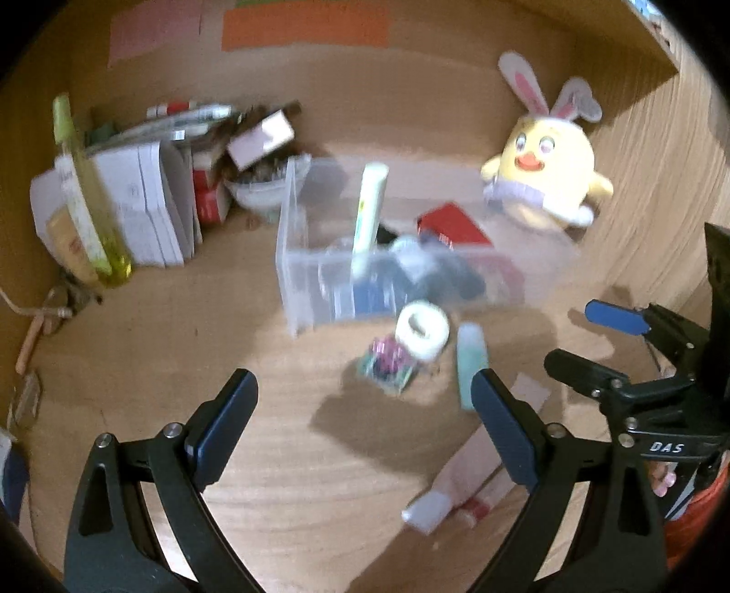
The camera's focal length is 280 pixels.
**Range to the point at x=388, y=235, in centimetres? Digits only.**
25.3

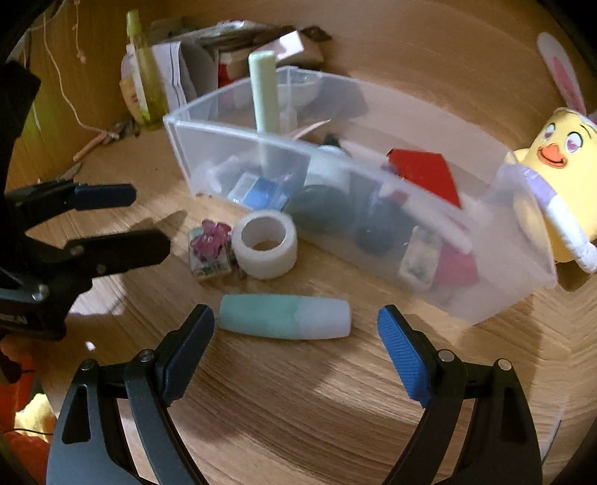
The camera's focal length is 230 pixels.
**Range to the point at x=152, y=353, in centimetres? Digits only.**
6.9

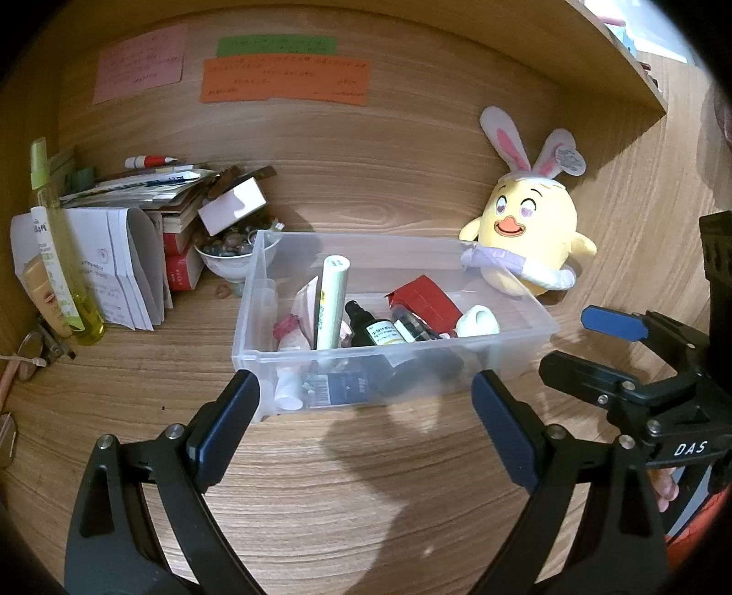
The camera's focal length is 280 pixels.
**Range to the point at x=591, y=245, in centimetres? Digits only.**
25.4

